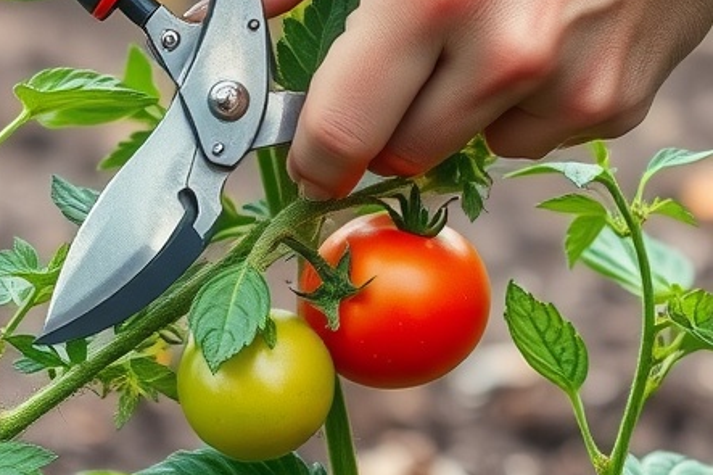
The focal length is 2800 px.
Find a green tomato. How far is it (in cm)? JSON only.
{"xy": [259, 392], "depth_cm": 70.7}
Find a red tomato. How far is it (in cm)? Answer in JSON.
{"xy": [401, 303], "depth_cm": 73.1}
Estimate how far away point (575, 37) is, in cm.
73.6
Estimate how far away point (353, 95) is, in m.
0.719
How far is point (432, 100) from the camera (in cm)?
73.4
